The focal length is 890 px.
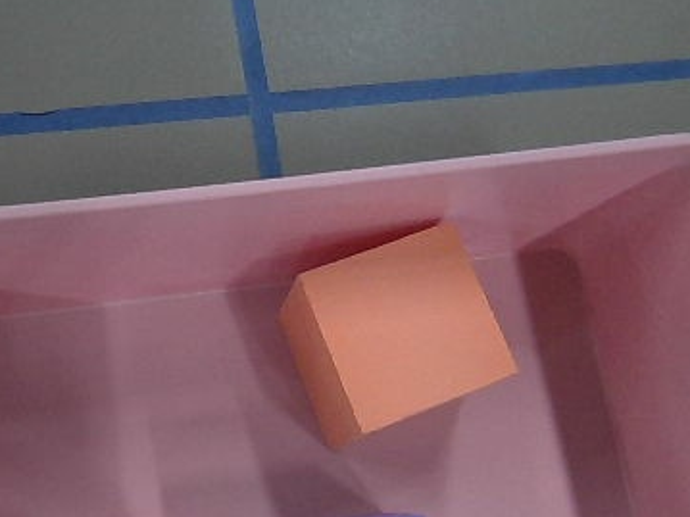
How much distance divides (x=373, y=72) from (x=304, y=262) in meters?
0.109

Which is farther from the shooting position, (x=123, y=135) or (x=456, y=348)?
(x=123, y=135)

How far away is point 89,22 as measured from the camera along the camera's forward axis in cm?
39.6

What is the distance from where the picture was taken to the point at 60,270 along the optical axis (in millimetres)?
316

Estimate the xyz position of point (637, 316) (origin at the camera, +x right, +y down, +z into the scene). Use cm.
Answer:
(11.8, 2.4, 36.9)

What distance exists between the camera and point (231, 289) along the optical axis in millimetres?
371

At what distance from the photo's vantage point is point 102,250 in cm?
30.5

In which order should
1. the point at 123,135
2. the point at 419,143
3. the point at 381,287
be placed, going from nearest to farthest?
the point at 381,287 < the point at 123,135 < the point at 419,143

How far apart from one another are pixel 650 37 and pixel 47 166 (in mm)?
291

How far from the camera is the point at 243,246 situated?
327 millimetres

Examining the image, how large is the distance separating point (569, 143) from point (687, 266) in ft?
0.353

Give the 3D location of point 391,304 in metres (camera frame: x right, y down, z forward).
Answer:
(0.017, 0.017, 0.323)

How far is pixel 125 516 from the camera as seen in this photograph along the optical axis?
1.116ft

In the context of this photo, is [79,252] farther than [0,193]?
No

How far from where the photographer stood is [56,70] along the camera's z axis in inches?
15.25

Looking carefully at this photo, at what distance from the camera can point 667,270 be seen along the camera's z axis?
0.348m

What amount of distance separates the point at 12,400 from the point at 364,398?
0.142 m

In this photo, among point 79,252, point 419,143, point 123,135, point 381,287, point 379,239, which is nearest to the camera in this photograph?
point 79,252

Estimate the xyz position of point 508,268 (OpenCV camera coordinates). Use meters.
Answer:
(0.071, 0.004, 0.398)

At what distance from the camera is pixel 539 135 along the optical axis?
1.389 feet

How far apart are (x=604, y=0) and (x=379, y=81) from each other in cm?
12.3

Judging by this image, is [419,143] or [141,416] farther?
[419,143]

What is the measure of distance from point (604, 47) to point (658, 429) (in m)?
0.188
